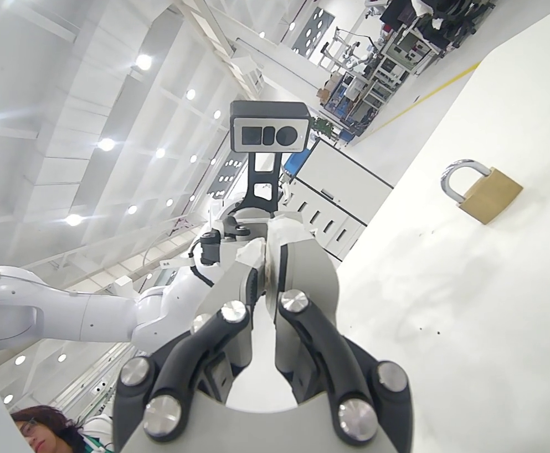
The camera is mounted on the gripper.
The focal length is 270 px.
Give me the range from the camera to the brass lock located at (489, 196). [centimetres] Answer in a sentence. The depth of the brass lock located at (489, 196) is 25.2 cm.
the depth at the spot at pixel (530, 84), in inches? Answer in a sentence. In camera coordinates, the spot at pixel (530, 84) has a depth of 12.6 in.
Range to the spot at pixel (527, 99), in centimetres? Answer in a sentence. The spot at pixel (527, 99) has a depth from the camera of 31.4 cm.
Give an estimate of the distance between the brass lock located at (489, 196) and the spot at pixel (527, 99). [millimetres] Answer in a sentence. The estimated distance from the spot at pixel (527, 99) to the brass lock located at (489, 196) is 166 mm.
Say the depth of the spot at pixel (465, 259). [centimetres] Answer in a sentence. Relative to the camera, the spot at pixel (465, 259) sits at a depth of 25.9 cm.
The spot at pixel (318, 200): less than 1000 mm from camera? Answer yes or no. no
